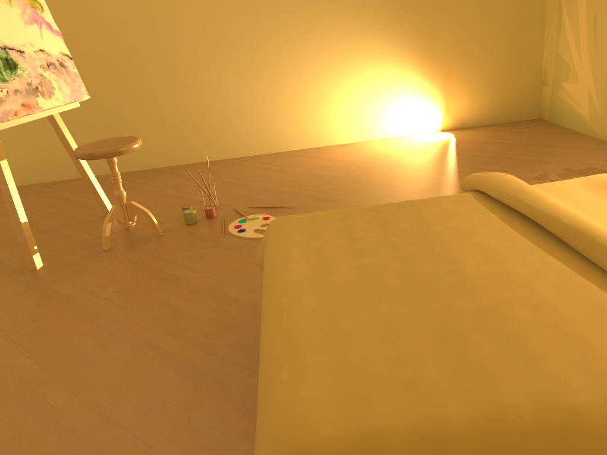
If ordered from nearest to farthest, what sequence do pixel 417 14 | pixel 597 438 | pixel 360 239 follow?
pixel 597 438 < pixel 360 239 < pixel 417 14

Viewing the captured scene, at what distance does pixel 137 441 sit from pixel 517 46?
423 cm

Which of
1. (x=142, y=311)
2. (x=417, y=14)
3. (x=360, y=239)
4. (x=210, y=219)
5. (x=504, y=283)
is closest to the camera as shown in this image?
(x=504, y=283)

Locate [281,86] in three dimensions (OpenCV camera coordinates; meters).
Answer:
(-0.18, -1.18, 4.38)

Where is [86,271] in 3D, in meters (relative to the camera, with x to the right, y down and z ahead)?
(-1.09, 0.22, 2.64)

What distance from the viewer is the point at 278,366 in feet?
3.36

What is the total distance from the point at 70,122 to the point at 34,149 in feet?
1.31

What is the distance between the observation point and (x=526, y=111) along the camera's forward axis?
4573 mm

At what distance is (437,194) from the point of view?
10.1 ft

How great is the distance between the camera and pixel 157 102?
14.3 feet

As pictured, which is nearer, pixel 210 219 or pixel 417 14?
pixel 210 219

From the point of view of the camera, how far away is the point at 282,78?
14.3 ft

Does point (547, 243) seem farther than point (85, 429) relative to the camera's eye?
No

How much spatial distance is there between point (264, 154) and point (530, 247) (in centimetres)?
339

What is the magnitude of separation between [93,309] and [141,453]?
0.97 m

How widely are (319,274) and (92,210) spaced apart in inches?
107

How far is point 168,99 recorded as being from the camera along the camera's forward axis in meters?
4.36

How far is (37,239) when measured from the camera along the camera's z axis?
3.17m

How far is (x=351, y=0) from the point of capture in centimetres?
417

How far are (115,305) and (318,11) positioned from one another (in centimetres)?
297

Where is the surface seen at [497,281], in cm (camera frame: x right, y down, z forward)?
(45, 13, 122)

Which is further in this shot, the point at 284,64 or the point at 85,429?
the point at 284,64

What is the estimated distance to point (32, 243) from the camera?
274cm
